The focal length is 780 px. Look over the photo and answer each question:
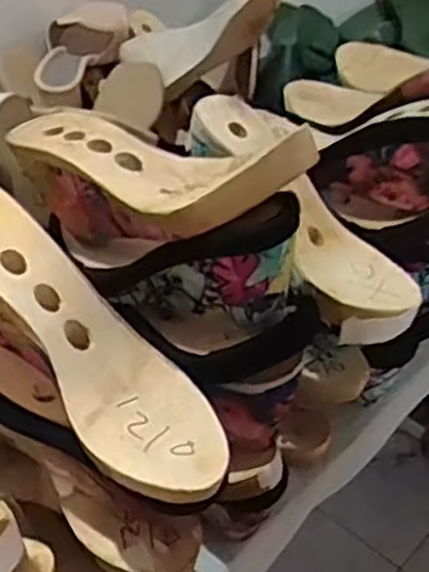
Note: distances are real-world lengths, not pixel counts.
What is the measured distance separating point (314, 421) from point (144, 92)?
531 mm

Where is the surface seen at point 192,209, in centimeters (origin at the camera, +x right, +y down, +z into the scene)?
(-1.4, -4.6, 49.4)

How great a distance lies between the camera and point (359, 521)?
1.509 meters

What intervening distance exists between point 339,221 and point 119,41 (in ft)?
1.864

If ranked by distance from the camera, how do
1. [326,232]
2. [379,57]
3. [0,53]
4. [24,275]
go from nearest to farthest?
[24,275] → [326,232] → [379,57] → [0,53]

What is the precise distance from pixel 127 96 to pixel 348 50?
0.313 m

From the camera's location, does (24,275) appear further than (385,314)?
No

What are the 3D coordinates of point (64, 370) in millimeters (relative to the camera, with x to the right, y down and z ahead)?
(-93, 53, 485)

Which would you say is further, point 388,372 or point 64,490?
point 388,372

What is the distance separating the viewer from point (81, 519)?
0.546 m

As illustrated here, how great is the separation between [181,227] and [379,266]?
197 mm

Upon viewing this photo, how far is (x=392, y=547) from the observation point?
1489 mm

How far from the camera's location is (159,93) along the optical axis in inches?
41.87

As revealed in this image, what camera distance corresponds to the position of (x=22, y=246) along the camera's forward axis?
1.628 ft

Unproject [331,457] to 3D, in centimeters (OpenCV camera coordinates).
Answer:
(11.4, 16.7, 74.5)

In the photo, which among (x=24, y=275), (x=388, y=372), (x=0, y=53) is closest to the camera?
(x=24, y=275)

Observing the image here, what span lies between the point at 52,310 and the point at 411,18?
96.7 centimetres

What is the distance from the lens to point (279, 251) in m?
0.507

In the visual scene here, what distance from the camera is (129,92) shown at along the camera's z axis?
3.528 ft

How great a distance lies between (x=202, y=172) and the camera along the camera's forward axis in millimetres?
560

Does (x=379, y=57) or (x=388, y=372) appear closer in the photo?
(x=388, y=372)

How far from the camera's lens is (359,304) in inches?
23.11

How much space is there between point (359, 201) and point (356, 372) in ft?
0.481
